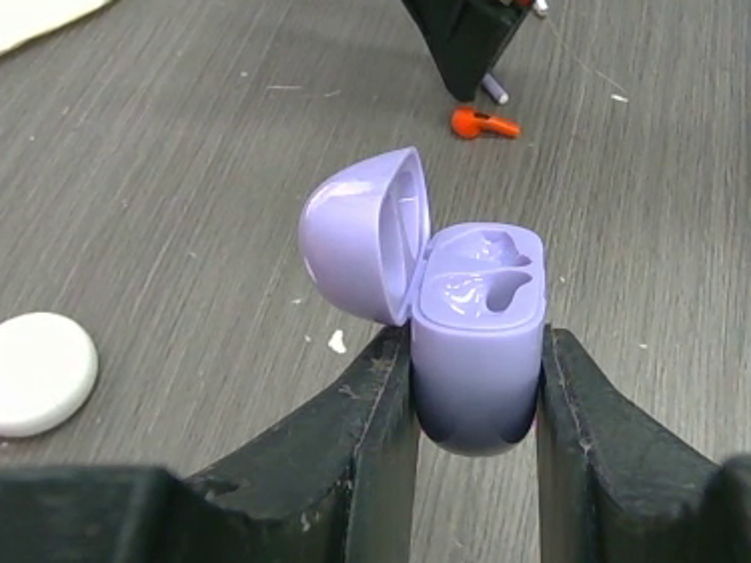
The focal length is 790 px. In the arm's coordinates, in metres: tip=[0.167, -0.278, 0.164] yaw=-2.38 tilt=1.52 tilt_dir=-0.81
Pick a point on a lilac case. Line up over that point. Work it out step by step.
Lilac case: pixel (467, 285)
Spot straight below the gripper: (471, 338)
Offset right in the picture ~ 0.002 m
Offset up in the picture ~ -0.008 m, after correcting for the viewing angle (in raw pixels, the point is above the landing spot)
Picture right, in the arm's axes = (cos(yaw), sin(yaw)) = (cos(-2.38), sin(-2.38)) = (-0.724, -0.690)
Picture up, in the arm's axes = (-sin(yaw), cos(yaw)) = (0.690, -0.724)
Move = offset right * picture right + offset up * picture up = 0.002 * (-0.724, -0.690) + (-0.008) * (0.690, -0.724) = (-0.007, 0.004) m
Target = tip + move = (0.167, -0.278) + (-0.007, 0.004) = (0.160, -0.274) m
Length of the move = sqrt((-0.007)**2 + 0.004**2) = 0.008 m
Lined up before moving (within 0.02 m)? 0.008 < 0.02, so yes
